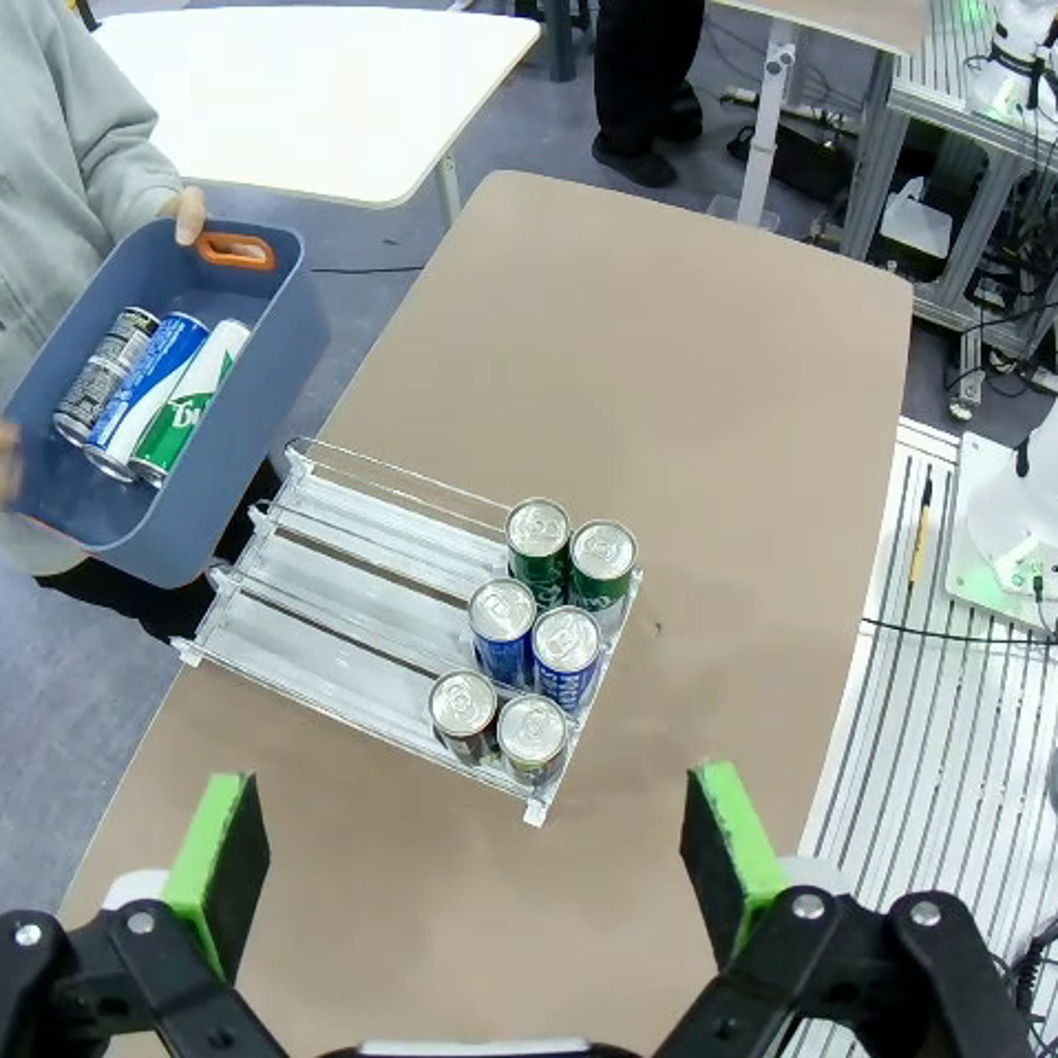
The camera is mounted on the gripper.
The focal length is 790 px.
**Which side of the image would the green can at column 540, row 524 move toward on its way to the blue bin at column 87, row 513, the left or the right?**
left

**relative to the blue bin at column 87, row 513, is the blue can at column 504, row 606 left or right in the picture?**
right

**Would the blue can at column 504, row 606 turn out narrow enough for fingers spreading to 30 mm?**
no

